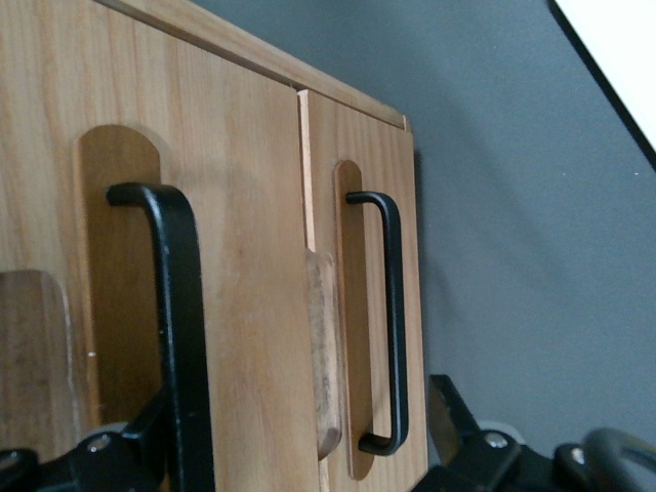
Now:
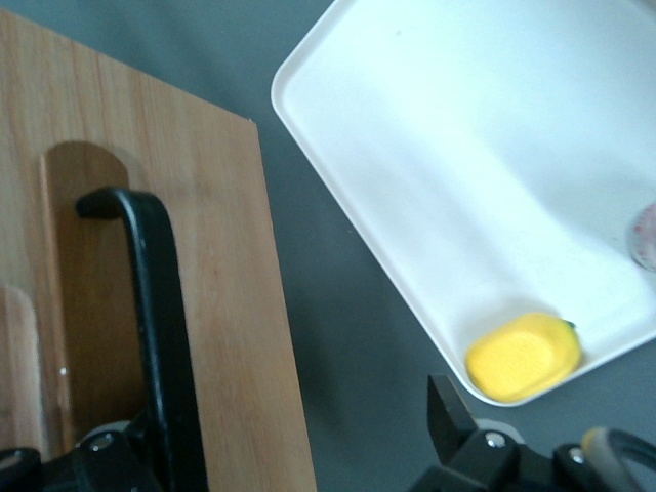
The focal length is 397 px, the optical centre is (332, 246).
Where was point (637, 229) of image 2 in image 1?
out of view
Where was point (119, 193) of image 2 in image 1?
moved
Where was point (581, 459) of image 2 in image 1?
on the gripper
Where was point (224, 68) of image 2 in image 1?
out of view
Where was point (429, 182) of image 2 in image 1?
out of view
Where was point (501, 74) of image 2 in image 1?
out of view
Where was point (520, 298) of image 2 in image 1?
out of view
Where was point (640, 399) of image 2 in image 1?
out of view
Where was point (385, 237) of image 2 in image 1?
out of view
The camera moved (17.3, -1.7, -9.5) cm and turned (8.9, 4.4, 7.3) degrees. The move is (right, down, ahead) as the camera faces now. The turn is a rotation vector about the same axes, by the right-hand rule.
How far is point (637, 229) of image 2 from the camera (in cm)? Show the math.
Match in image 1: out of view, so can't triangulate
Estimated depth ≈ 27.8 cm
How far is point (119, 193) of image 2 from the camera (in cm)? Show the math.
Match in image 1: it moved, so can't triangulate
Estimated depth ≈ 12.7 cm
